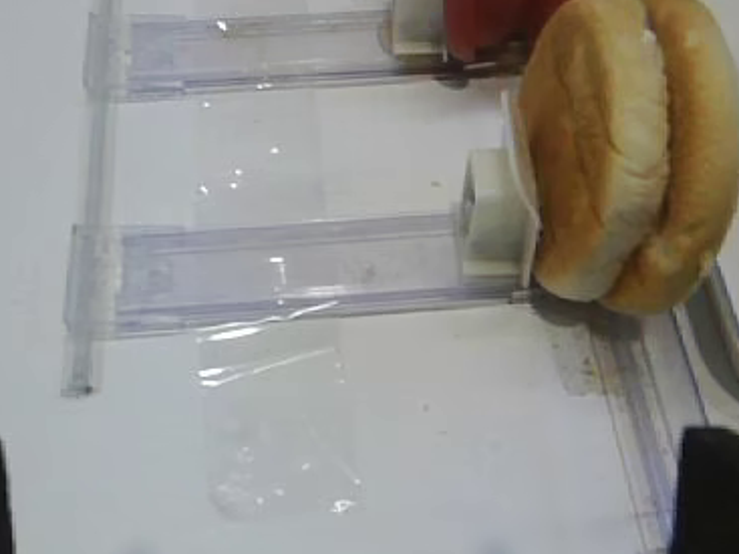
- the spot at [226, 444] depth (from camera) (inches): 11.5
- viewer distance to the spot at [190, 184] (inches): 13.5
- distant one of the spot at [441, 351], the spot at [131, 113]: spot at [131, 113]
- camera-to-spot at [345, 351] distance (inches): 12.2
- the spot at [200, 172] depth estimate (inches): 13.6
